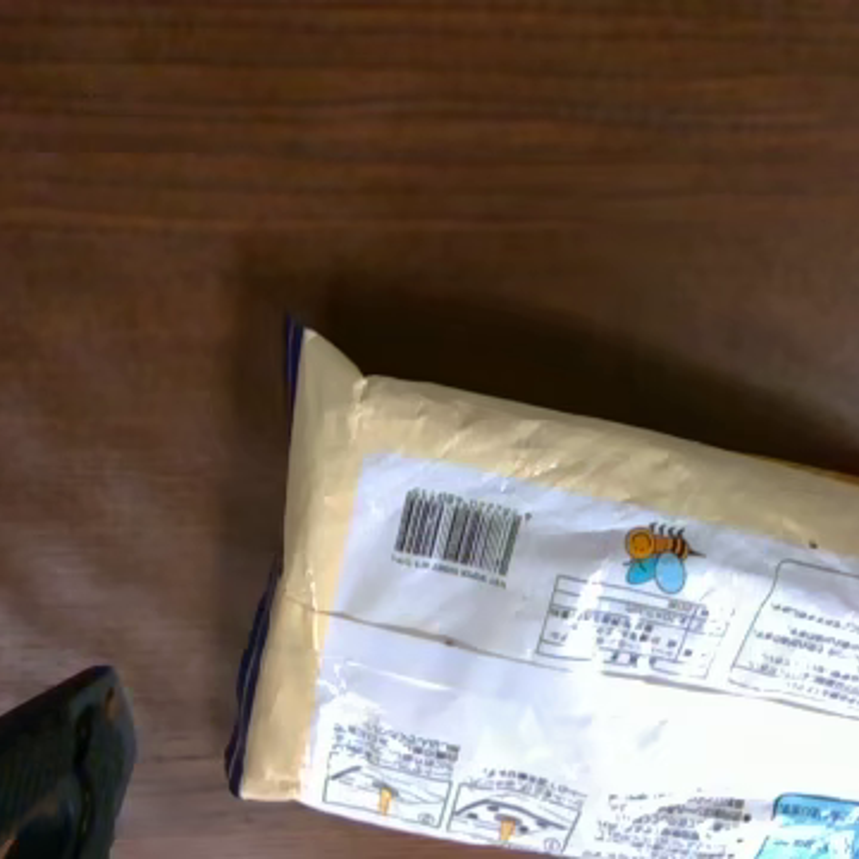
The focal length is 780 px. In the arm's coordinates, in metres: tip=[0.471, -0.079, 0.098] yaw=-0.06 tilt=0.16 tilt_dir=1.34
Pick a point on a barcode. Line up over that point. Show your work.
Barcode: at (459, 533)
Going straight down, the gripper lands at: (505, 493)
Offset right in the picture ≈ -0.011 m
Offset up in the picture ≈ -0.009 m
Picture right, in the arm's axes = (cos(yaw), sin(yaw)) = (cos(-0.06), sin(-0.06)) = (0.998, -0.060)
Picture up, in the arm's axes = (-sin(yaw), cos(yaw)) = (0.060, 0.998)
Move = offset right × picture right + offset up × picture up = -0.011 × (0.998, -0.060) + (-0.009) × (0.060, 0.998) = (-0.012, -0.008) m
New position = tip + move = (0.471, -0.079) + (-0.012, -0.008) = (0.459, -0.087) m
Distance to move = √((-0.012)² + (-0.008)²) = 0.014 m
Lined up to begin with (within 0.02 m)? 0.014 < 0.02, so yes
